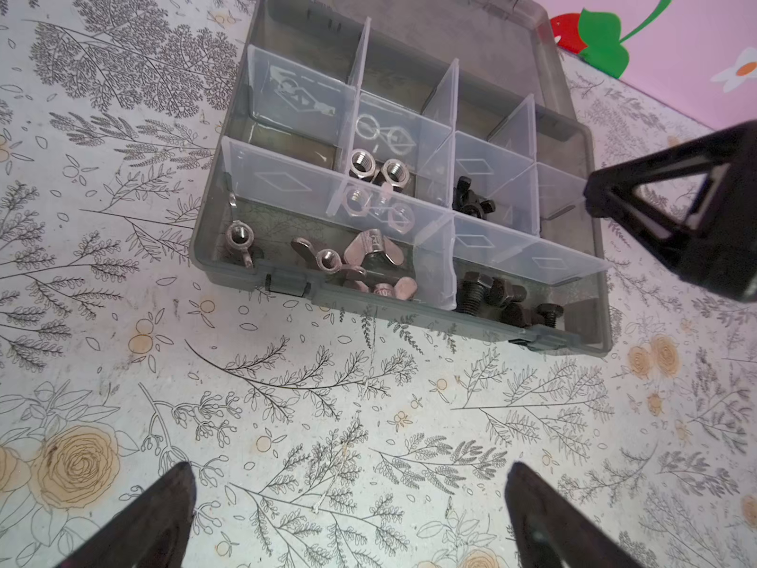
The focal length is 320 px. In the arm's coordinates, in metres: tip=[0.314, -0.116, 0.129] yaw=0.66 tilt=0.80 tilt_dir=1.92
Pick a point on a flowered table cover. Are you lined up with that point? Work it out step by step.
Flowered table cover: pixel (351, 429)
Going straight down, the gripper lands at: (292, 436)
Error right in the image ≈ 0.040 m
Error up in the image ≈ 0.003 m
Image right, in the arm's axes = (cos(yaw), sin(yaw)) = (cos(0.66), sin(0.66)) = (0.790, 0.613)
Image up, in the arm's axes = (-sin(yaw), cos(yaw)) = (-0.613, 0.790)
Move = error right × image right + error up × image up = 0.040 × (0.790, 0.613) + 0.003 × (-0.613, 0.790) = (0.030, 0.027) m
Target = tip + move = (0.314, -0.116) + (0.030, 0.027) = (0.344, -0.089) m
Distance to move = √(0.030² + 0.027²) = 0.040 m
Lined up (within 0.02 m)? 0.040 ≥ 0.02, so no
